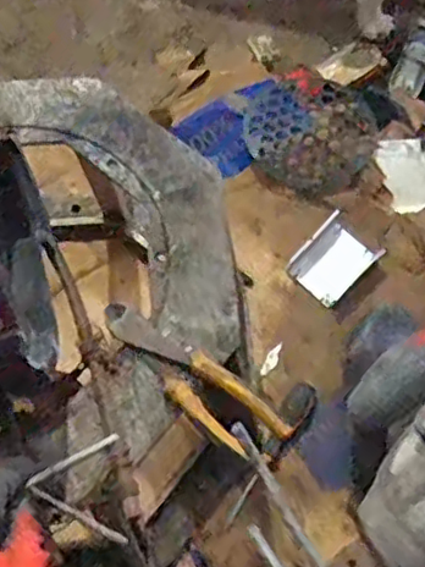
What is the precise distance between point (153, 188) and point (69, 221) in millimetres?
360

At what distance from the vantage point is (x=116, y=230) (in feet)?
3.278

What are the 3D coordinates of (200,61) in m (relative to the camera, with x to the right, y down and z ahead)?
(-0.019, -0.358, 1.138)

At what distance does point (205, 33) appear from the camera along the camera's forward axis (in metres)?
1.170

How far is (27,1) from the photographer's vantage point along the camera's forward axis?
121.4 centimetres

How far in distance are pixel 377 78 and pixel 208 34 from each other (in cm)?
29.4

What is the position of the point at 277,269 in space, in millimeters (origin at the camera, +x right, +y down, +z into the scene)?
(90, -20, 1003)

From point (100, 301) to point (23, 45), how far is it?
513 mm

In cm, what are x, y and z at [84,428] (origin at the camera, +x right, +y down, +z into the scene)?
(-10.0, 11.2, 57.6)

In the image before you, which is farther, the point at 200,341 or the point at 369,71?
the point at 369,71

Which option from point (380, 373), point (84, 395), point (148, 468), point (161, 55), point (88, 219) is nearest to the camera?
point (380, 373)

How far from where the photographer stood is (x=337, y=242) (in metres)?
1.016

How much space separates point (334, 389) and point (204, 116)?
1.352 feet

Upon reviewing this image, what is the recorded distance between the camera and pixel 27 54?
3.909 feet

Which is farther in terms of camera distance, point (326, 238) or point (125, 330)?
point (326, 238)

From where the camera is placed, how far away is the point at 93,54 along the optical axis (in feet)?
3.906

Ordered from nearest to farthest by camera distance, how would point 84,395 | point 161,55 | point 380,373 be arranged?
point 380,373 → point 84,395 → point 161,55

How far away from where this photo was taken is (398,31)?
1.178m

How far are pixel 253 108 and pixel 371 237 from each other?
252 mm

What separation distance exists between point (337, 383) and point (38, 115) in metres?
0.509

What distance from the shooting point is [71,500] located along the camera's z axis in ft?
1.778

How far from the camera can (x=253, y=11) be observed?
1233 mm
